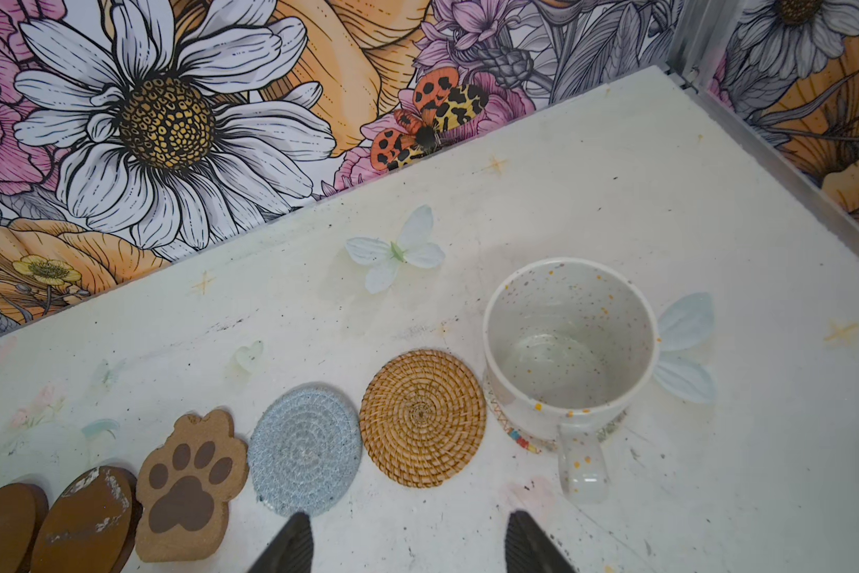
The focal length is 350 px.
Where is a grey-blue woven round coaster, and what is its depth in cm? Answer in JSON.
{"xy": [305, 450], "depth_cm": 30.2}
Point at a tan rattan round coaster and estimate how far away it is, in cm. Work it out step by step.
Pixel: (423, 415)
Edge pixels: (376, 464), (470, 370)
Apparent span = sqrt((470 - 376)^2 + (464 - 370)^2) = 133 px
Actual span ≈ 10.5 cm
Distance = focal length * actual span / apparent span = 350 * 10.5 / 133 = 27.6 cm
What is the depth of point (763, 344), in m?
0.253
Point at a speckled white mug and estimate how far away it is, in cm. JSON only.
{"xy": [569, 318], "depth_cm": 25.5}
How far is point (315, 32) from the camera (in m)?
0.337
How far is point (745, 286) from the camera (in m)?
0.273
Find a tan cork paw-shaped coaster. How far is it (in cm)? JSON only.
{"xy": [194, 474], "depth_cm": 31.9}
